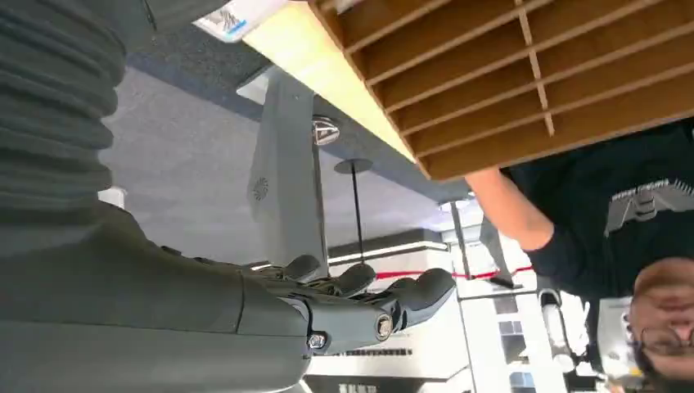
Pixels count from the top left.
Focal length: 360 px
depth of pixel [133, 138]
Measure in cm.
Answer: 207.2 centimetres
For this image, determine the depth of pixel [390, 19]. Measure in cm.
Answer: 20.9 centimetres
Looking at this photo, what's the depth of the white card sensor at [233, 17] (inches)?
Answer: 9.7 inches
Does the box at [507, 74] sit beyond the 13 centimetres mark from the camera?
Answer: yes
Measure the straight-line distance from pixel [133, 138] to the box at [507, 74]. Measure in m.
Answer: 2.308 metres
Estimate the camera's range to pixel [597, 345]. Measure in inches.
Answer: 56.0 inches
